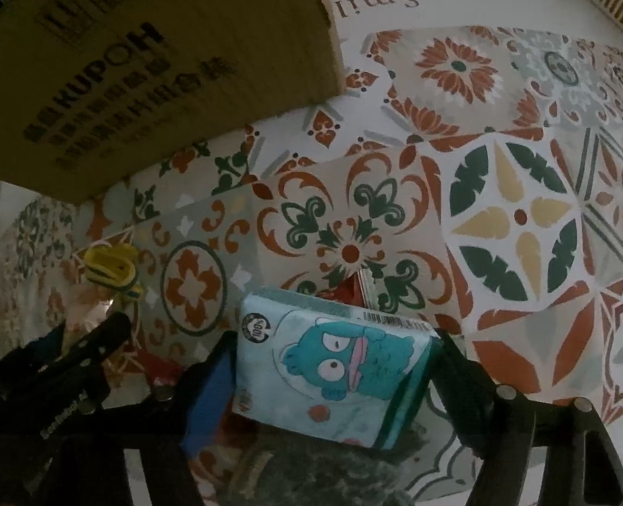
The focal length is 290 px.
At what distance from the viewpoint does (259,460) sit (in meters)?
0.10

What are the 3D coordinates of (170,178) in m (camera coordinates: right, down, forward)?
(-0.091, -0.048, 0.169)

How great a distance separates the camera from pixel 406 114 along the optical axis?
0.457 ft

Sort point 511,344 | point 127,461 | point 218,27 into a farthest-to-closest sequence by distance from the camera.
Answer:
1. point 127,461
2. point 511,344
3. point 218,27

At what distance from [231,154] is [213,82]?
51 mm

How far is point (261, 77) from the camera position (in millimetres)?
117

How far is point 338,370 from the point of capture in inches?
3.62

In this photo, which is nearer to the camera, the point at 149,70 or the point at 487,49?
the point at 149,70

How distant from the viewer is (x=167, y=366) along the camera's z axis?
13.9 cm

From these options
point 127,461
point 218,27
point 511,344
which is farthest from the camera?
point 127,461

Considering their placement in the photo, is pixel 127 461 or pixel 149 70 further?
pixel 127 461

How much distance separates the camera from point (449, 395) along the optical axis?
7.9 centimetres

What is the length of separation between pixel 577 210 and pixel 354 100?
142mm

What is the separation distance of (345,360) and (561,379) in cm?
12.8

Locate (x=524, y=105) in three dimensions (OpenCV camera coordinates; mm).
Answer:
(125, -90, 123)

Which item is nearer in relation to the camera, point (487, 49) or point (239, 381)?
point (239, 381)

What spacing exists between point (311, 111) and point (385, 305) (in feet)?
0.37

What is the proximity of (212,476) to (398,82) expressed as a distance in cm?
27.0

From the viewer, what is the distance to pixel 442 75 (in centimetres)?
13.7

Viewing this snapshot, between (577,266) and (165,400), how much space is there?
0.19 metres

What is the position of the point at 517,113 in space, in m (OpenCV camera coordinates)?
(0.118, -0.082, 0.124)

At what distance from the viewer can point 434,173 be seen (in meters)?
0.13

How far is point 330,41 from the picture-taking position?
0.10 m
